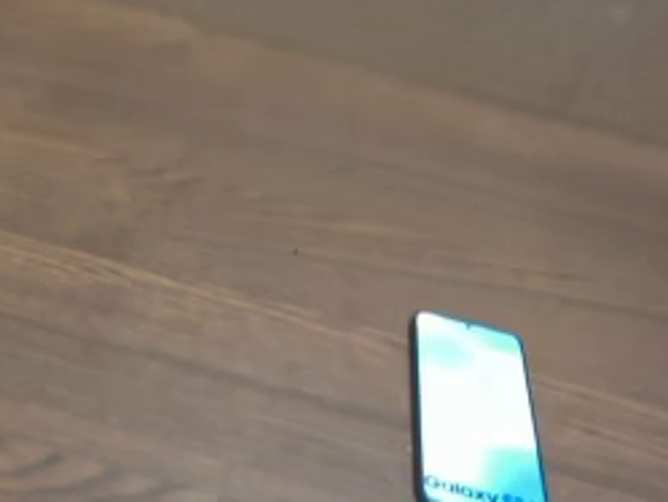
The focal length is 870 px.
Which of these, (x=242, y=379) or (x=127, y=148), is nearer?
(x=242, y=379)

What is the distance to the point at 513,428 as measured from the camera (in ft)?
1.85

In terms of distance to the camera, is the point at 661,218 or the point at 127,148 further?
the point at 661,218

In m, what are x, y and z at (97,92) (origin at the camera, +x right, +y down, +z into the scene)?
(-0.197, -0.133, 0.715)

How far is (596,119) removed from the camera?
3.059 feet

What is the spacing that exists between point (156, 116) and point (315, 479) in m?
0.35

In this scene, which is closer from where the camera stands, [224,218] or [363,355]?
[363,355]

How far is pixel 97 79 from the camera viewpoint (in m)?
0.73

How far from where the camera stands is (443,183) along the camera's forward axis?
2.534ft

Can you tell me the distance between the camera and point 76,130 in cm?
66.7

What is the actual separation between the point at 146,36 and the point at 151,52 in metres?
0.03

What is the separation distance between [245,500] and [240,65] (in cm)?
47.2

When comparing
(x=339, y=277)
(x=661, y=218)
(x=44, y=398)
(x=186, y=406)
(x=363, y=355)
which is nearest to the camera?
(x=44, y=398)

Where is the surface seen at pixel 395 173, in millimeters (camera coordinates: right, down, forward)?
(47, -64, 761)

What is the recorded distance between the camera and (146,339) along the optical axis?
52.7 cm

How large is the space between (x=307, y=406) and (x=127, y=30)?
44.5 cm

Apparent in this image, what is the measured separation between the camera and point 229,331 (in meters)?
0.56

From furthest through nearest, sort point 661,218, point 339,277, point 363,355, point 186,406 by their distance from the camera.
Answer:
point 661,218, point 339,277, point 363,355, point 186,406

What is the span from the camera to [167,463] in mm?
464

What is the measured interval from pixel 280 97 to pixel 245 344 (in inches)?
12.31

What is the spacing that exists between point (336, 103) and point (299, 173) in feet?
0.43

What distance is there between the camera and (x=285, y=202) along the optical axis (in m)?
0.68

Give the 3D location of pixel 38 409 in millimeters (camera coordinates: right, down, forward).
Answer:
(-162, 88, 460)
